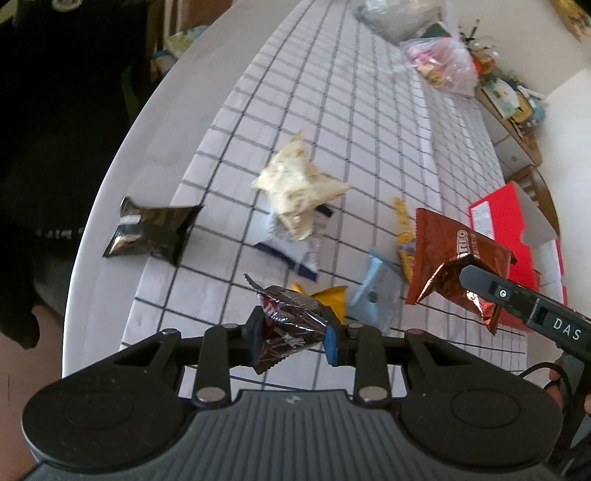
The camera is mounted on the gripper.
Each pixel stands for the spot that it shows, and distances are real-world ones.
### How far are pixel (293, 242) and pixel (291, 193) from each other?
1.7 inches

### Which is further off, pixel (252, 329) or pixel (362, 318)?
Pixel (362, 318)

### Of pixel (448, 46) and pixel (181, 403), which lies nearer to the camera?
Pixel (181, 403)

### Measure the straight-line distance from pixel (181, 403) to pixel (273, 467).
1.1 inches

